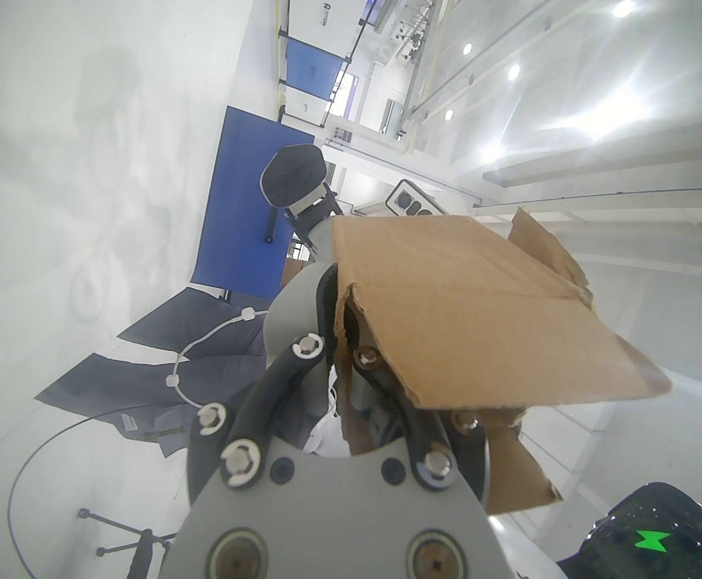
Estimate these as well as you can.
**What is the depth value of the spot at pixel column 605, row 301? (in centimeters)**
I'd estimate 410.6cm.

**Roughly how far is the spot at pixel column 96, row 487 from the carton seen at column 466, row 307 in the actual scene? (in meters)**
I'd say 2.421m.

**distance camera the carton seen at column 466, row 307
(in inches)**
The camera is 4.0in from the carton seen at column 466, row 307.

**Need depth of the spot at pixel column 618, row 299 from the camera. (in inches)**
It's 153.9in away.

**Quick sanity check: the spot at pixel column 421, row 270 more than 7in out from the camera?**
Nope.

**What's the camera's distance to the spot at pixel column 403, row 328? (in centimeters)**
About 9.2cm.

